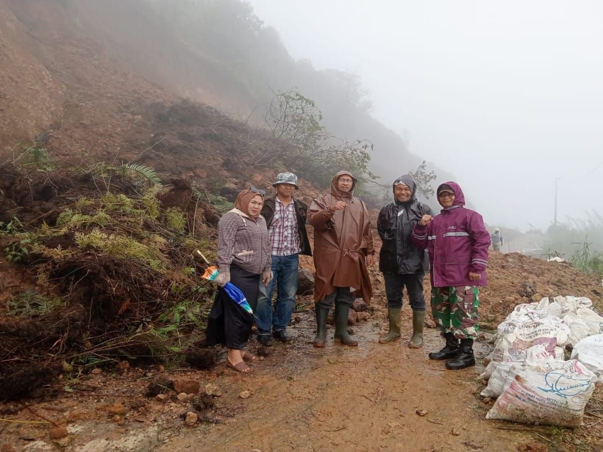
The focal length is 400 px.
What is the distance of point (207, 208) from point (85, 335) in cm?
354

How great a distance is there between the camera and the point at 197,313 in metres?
4.09

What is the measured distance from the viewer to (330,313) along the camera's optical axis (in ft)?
16.3

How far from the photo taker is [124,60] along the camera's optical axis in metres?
15.3

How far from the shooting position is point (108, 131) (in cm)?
1044

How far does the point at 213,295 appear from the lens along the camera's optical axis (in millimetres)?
4636

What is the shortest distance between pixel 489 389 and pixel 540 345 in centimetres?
49

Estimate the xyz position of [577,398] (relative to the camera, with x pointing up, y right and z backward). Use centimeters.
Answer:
(-101, 162, -228)

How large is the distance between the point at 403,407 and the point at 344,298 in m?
1.32

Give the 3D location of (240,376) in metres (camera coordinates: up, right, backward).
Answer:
(-1.24, -0.50, -3.28)

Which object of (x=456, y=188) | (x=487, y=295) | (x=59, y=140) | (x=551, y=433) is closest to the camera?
(x=551, y=433)

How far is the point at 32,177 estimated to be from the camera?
5.62 m

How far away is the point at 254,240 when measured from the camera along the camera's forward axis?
3448 mm

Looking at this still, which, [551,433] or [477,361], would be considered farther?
[477,361]

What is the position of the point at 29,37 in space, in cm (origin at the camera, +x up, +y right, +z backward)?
(568, -818, -1227)

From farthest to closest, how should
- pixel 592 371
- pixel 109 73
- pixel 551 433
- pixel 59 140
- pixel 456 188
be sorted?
pixel 109 73 > pixel 59 140 > pixel 456 188 > pixel 592 371 > pixel 551 433

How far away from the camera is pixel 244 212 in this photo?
3445mm

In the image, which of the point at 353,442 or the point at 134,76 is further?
the point at 134,76

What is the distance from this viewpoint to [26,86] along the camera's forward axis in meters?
9.93

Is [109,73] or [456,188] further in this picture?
[109,73]

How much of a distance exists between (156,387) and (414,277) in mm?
2417

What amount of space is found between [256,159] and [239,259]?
8.31 meters

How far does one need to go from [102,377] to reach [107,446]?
91 centimetres
